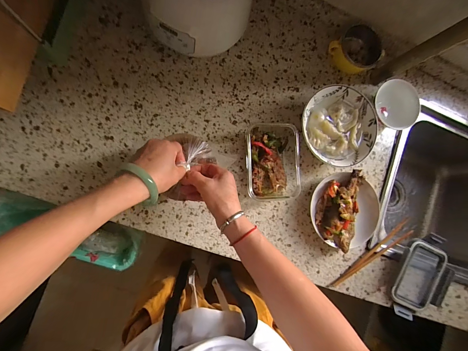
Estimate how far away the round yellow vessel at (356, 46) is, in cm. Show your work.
Edge pixels: (335, 67), (377, 33)
Actual span ≈ 12.3 cm
Span in the image = √((377 - 335)² + (67 - 33)²) = 54 px
Focal length ≈ 250 px
Depth = focal length × actual span / span in the image = 250 × 12.3 / 54 = 56.9 cm
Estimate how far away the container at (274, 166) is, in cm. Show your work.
Edge pixels: (273, 122), (273, 200)
Actual span ≈ 16.2 cm
Span in the image = 200 - 122 = 78 px
Depth = focal length × actual span / span in the image = 250 × 16.2 / 78 = 51.9 cm
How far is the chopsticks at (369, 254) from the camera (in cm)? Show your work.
Edge pixels: (329, 285), (408, 221)
Actual span ≈ 23.7 cm
Span in the image = √((408 - 329)² + (285 - 221)²) = 102 px
Depth = focal length × actual span / span in the image = 250 × 23.7 / 102 = 58.1 cm
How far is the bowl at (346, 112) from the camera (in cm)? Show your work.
Edge pixels: (339, 84), (339, 167)
Actual span ≈ 18.4 cm
Span in the image = 167 - 84 = 83 px
Depth = focal length × actual span / span in the image = 250 × 18.4 / 83 = 55.4 cm
